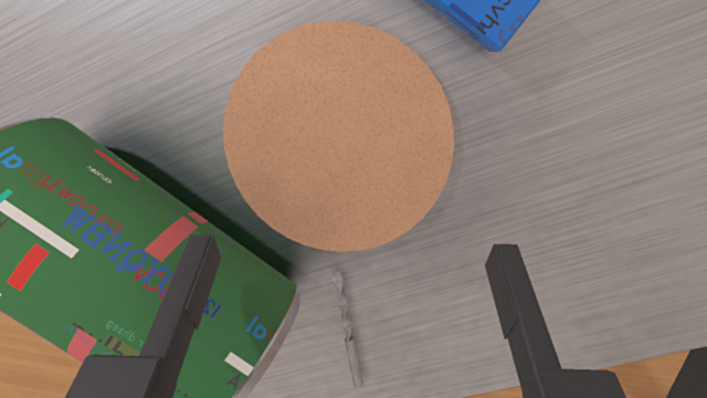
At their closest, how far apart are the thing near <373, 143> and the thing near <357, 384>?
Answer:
1.2 cm.
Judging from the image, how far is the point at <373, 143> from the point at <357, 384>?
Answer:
12.4 cm.
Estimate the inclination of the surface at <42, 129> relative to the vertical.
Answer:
4°.
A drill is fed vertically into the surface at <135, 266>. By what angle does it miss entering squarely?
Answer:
49°.
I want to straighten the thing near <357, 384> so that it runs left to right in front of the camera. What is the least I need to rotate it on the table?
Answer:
81°.
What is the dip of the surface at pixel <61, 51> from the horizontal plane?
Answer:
0°.
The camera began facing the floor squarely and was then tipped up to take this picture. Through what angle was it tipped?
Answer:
21°.
